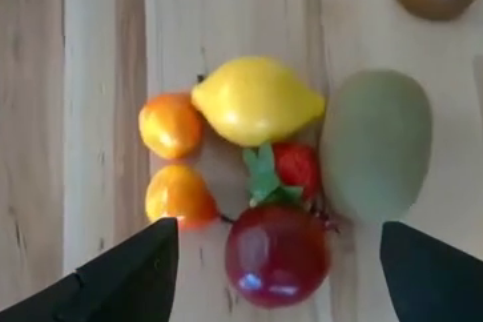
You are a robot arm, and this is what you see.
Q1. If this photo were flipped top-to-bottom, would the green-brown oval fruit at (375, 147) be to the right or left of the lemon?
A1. Right.

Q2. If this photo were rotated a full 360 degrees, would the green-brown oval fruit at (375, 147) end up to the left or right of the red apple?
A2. Right.

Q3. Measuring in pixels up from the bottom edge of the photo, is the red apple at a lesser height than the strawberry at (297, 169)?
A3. Yes.

